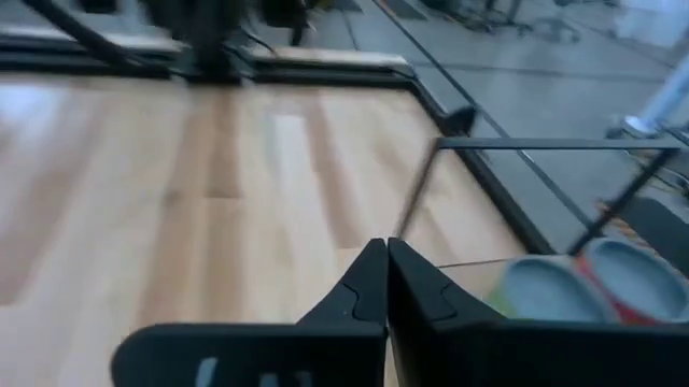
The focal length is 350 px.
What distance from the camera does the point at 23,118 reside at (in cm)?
43.8

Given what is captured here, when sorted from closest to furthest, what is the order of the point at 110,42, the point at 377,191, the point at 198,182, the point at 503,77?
the point at 198,182
the point at 377,191
the point at 110,42
the point at 503,77

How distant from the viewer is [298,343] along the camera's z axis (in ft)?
0.114

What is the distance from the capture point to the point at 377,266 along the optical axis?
0.083m

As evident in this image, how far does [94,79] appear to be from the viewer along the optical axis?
53.6 cm

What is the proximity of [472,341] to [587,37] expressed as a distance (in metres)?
6.303

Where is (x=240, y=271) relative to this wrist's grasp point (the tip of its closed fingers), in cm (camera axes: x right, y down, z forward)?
(-11.4, 5.1, 21.8)

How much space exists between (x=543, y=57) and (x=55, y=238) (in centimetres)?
468.1

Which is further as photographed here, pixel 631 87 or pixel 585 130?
pixel 631 87

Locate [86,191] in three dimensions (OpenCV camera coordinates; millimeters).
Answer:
(-281, -5, 368)

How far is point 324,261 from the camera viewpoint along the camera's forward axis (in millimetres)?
351

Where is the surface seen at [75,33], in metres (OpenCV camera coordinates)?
(-0.399, -0.237, 0.501)

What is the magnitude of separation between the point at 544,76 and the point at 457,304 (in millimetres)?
4100

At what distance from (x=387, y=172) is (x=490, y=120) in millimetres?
2369

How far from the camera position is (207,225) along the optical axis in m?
0.362

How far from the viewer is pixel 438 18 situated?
4453 millimetres

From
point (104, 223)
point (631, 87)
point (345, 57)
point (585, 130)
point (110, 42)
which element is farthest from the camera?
point (631, 87)

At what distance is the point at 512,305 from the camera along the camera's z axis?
7.61 inches

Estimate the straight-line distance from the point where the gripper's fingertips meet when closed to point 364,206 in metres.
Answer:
0.312

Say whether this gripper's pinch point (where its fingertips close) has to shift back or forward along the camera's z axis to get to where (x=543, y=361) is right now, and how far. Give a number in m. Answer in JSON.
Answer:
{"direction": "back", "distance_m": 0.073}

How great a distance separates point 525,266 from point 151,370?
0.224 meters

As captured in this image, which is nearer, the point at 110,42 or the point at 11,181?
the point at 11,181

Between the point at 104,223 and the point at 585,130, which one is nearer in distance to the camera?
the point at 104,223

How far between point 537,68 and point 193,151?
4.069 metres

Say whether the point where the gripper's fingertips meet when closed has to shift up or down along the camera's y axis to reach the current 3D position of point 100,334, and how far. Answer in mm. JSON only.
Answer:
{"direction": "down", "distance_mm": 87}

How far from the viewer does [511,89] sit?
3.085 m

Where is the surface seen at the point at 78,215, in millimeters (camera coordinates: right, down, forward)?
(-271, 18, 343)
